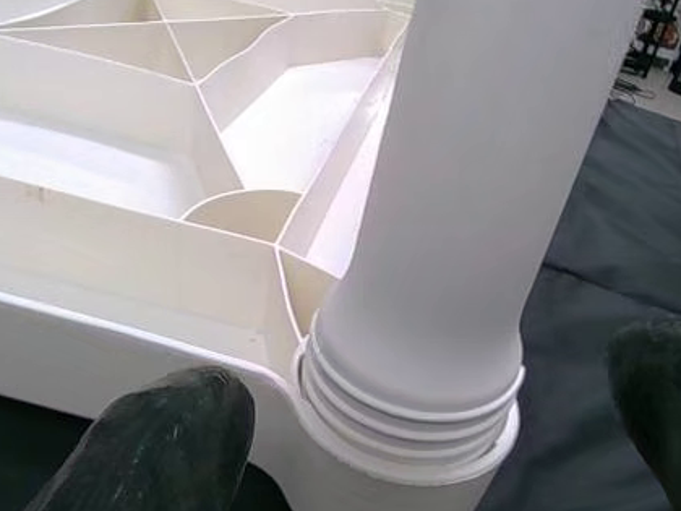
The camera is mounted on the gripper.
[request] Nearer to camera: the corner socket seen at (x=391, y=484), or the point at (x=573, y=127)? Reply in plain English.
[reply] The closer one is the point at (x=573, y=127).
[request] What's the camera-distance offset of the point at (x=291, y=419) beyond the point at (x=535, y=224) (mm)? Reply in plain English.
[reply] Close to 25 mm.
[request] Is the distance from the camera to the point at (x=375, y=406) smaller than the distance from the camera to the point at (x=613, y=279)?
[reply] Yes
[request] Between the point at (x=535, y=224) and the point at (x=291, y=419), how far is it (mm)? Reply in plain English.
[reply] Estimated: 65 mm.
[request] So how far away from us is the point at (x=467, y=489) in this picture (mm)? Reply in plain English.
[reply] Looks like 139 mm.
